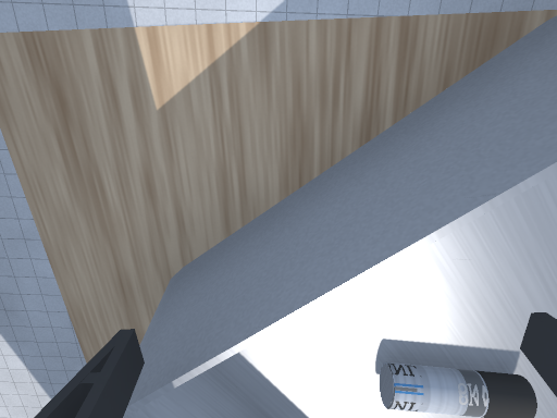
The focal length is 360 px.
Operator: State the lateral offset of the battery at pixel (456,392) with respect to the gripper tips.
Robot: 71 mm right
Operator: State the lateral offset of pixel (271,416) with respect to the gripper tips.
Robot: 17 mm left
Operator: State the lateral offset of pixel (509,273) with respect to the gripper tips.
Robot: 91 mm right
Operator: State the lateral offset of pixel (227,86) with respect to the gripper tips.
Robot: 32 mm left
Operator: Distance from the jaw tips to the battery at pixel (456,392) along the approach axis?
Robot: 46 mm
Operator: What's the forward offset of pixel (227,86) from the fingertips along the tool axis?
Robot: 68 mm
